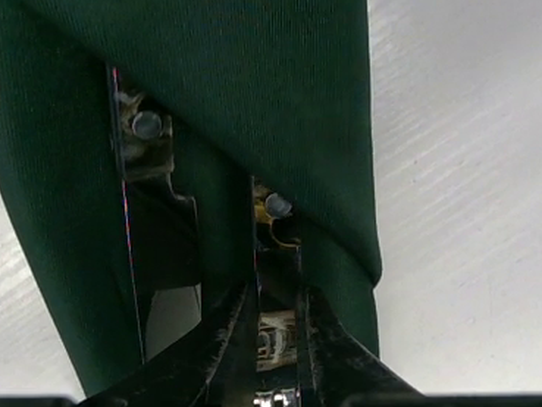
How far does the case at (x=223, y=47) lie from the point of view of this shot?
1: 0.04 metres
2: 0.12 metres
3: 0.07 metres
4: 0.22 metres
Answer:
2
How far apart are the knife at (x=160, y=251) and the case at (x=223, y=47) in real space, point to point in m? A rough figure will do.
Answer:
0.05 metres
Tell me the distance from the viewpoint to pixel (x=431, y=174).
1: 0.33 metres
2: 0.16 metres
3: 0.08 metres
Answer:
2
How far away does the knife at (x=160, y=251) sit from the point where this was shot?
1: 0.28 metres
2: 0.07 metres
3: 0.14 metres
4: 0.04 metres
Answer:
3
